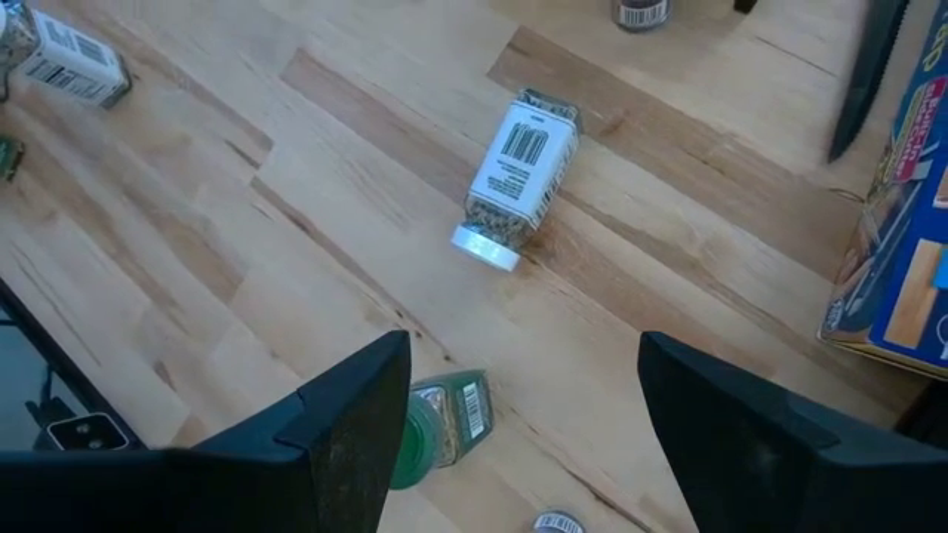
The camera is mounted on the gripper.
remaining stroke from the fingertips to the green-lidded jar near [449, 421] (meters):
0.11
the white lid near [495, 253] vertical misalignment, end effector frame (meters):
0.04 down
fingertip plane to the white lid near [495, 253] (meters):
0.18
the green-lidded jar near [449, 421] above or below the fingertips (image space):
below
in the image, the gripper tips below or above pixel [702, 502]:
above
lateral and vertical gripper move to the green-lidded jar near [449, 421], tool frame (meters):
0.03 left / 0.10 down
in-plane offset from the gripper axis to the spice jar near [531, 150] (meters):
0.02 right / 0.02 up
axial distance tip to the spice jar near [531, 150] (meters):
0.20
